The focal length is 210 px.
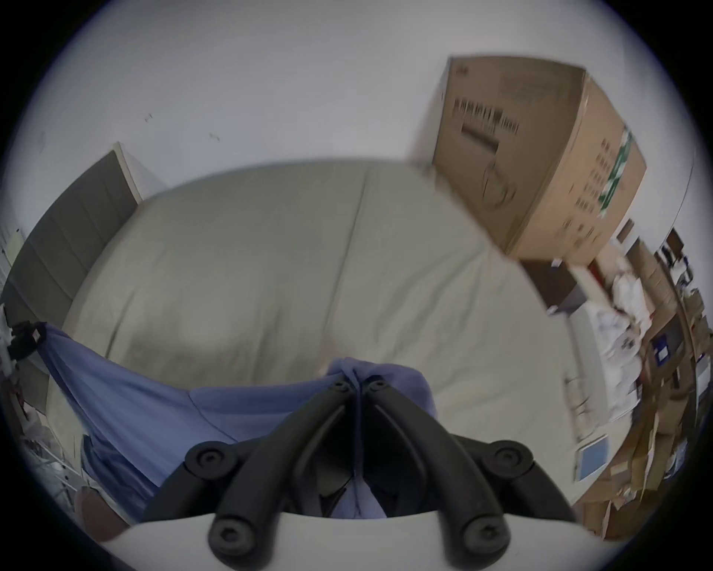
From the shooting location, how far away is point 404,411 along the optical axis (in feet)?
0.23

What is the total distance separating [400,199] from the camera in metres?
0.54

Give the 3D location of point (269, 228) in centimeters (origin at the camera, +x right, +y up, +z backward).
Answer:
(-20.3, 13.4, -45.3)

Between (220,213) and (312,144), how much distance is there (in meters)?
0.46

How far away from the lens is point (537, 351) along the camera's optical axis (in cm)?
27.6

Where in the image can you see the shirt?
[246, 405]

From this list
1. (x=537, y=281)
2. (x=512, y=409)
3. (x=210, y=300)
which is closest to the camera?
(x=512, y=409)

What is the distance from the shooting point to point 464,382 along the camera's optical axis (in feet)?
0.84

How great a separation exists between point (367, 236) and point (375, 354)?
0.25 m

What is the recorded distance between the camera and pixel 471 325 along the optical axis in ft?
1.03

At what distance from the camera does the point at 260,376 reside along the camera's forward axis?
256mm

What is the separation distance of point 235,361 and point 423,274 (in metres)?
0.34

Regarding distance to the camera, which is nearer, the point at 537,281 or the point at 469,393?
the point at 469,393

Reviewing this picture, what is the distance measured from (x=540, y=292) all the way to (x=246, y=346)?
59.6 centimetres

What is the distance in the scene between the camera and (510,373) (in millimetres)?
259

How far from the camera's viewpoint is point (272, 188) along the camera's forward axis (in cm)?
58.4

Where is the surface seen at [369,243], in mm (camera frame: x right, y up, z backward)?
(26, 85, -420)

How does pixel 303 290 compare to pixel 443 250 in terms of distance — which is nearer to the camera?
pixel 303 290
